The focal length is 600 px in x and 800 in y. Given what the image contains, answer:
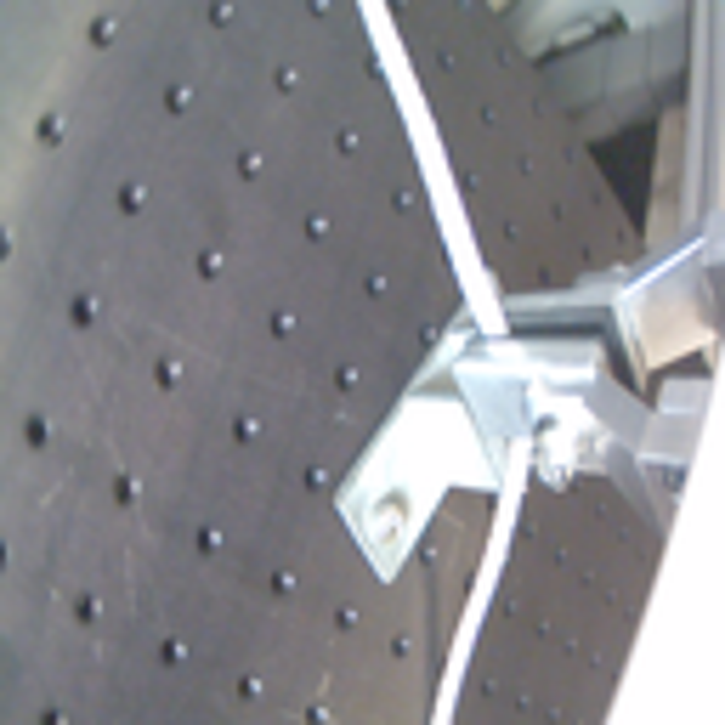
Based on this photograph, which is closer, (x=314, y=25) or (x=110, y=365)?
(x=110, y=365)

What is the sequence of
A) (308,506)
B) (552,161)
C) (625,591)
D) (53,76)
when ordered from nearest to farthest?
1. (53,76)
2. (308,506)
3. (552,161)
4. (625,591)

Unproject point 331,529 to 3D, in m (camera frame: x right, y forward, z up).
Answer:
(-0.008, 0.171, -0.035)

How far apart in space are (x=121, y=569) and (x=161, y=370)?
3.8 centimetres

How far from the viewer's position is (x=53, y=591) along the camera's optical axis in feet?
0.41

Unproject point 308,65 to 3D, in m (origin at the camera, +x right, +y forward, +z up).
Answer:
(-0.015, 0.170, 0.067)

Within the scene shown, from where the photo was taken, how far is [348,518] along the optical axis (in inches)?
6.80

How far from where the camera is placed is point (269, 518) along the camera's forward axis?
0.16 metres

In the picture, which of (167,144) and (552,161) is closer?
(167,144)

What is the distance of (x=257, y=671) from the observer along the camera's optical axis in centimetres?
15.6

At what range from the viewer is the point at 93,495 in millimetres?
132

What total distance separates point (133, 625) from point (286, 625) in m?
0.04

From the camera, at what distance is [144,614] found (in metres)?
0.14

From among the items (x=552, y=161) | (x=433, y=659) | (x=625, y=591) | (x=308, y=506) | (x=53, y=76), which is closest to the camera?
(x=53, y=76)

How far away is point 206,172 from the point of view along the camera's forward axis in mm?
150

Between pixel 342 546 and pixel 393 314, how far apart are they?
5.5 centimetres

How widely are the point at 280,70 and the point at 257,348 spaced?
0.200 ft

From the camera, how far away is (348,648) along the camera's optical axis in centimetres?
17.3

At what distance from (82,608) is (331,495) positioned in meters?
0.07

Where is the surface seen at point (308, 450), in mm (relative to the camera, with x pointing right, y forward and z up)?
(-14, 167, -17)

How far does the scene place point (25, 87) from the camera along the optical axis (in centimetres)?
12.3

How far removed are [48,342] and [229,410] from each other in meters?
0.05

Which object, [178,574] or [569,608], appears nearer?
[178,574]
